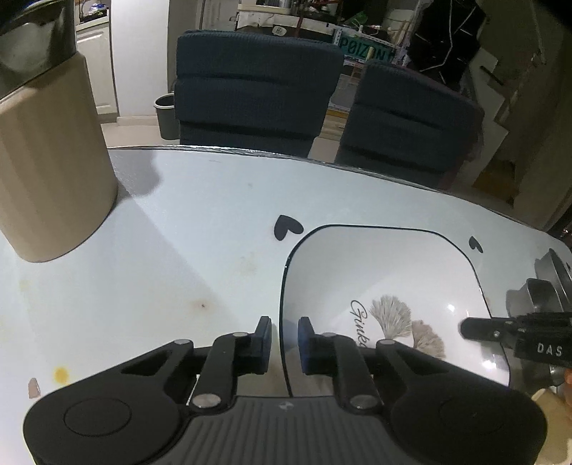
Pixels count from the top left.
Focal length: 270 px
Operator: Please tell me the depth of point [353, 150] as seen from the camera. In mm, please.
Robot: around 649mm
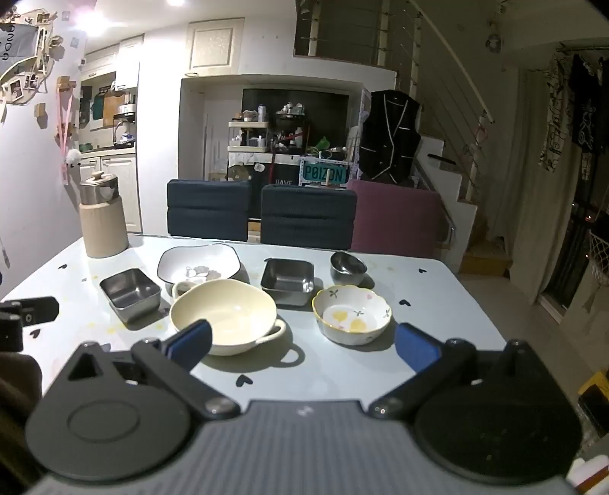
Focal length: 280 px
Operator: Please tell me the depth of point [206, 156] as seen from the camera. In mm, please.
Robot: around 2453mm
